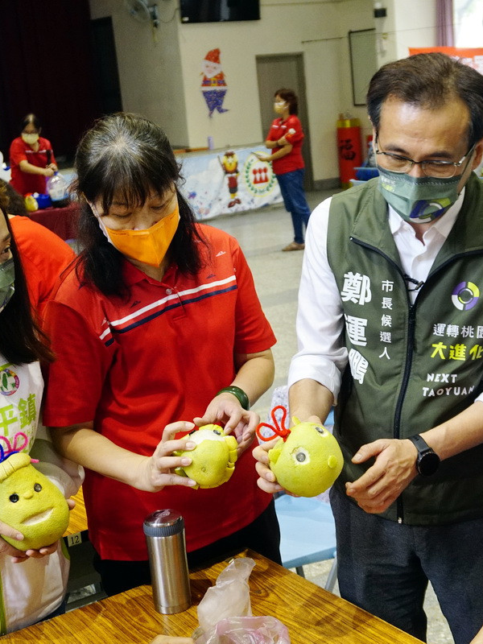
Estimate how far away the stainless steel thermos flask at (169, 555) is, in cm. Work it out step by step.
Endpoints: (161, 510), (172, 614)
Actual size ~ 20.4 cm
Size in the image = sqrt((172 - 161)**2 + (614 - 510)**2) = 105 px
Focal length ~ 840 px
Depth = focal length * actual size / size in the image = 840 * 20.4 / 105 = 163.2 cm
